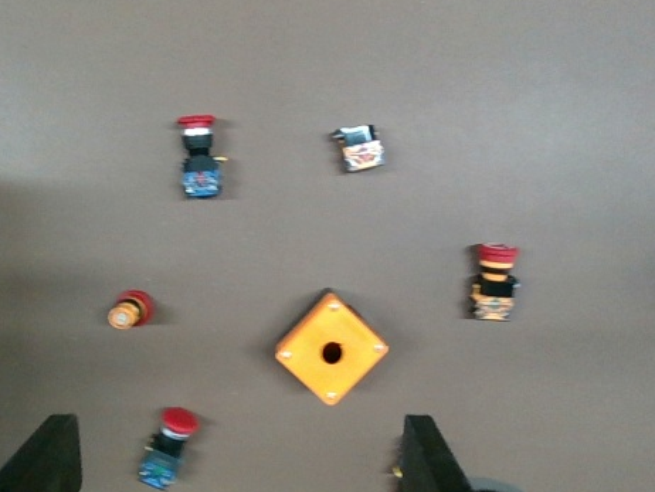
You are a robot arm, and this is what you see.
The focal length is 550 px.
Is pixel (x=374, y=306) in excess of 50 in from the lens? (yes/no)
no
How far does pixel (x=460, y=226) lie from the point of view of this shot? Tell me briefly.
22.6 in or so.
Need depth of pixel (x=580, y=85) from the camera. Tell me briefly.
Estimated at 22.3 in.
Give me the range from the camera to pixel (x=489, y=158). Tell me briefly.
Depth: 22.4 in.
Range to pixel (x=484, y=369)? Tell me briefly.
Roughly 23.4 in.
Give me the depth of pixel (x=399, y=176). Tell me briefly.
It's roughly 22.2 in from the lens.
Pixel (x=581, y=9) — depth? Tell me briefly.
Maybe 21.9 in.
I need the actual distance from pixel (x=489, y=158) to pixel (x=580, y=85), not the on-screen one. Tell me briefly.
4.5 in or so.
